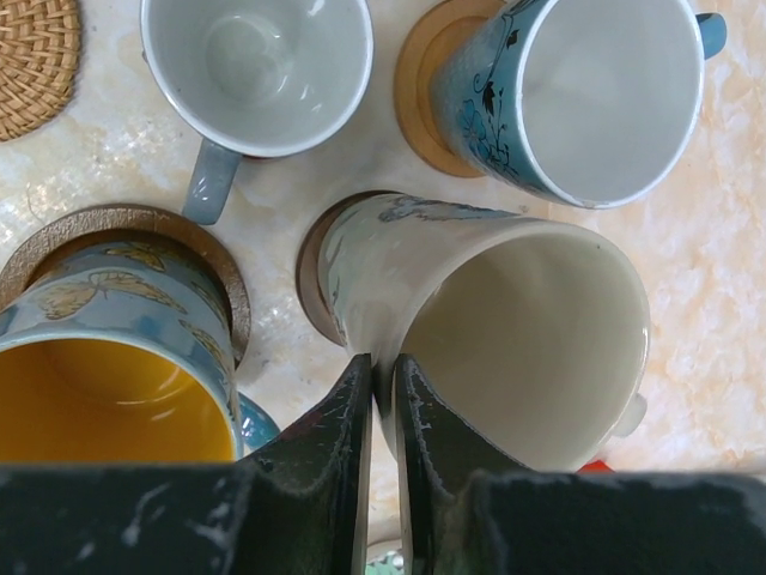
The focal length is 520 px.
Relative to the gripper, is the brown coaster located at [114, 222] positioned on the left or the right in this image? Answer in JSON.
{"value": "left"}
Which direction, right or left, takes the gripper farther from the small white cup located at [259, 62]? Answer in JSON.
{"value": "right"}
Going by the photo, to move the wooden coaster located at [445, 26] to where the small white cup located at [259, 62] is, would you go right or left? Answer in JSON.
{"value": "left"}
